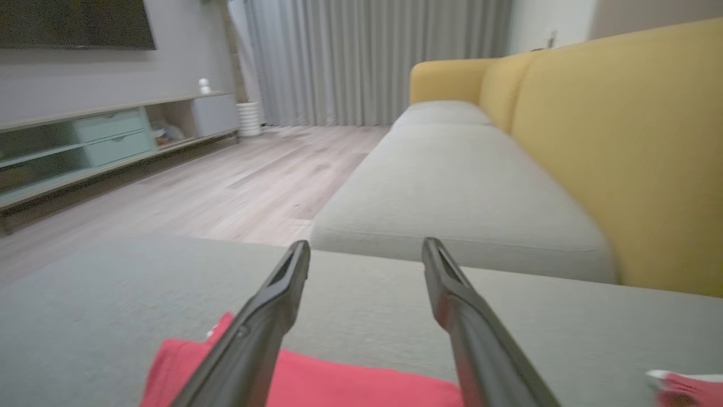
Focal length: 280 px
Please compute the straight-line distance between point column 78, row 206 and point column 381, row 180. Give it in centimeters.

199.0 cm.

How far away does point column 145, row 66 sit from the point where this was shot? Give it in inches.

86.6 in.

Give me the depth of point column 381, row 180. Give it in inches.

26.7 in.

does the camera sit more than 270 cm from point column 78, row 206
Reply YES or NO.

NO.

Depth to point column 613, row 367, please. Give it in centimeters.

21.5 cm.

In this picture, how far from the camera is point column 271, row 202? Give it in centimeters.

152.5 cm.

